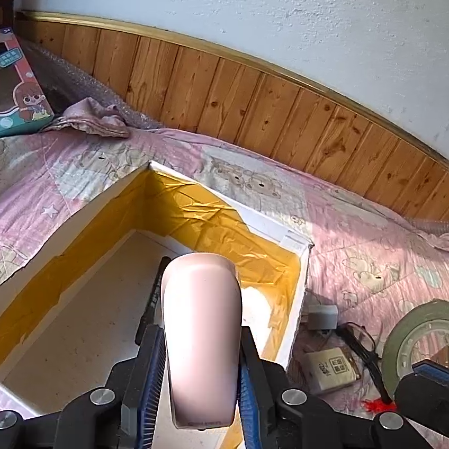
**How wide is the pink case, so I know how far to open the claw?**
0.022 meters

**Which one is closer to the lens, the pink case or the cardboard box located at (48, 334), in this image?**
The pink case

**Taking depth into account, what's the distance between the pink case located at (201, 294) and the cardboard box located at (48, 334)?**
0.289 meters

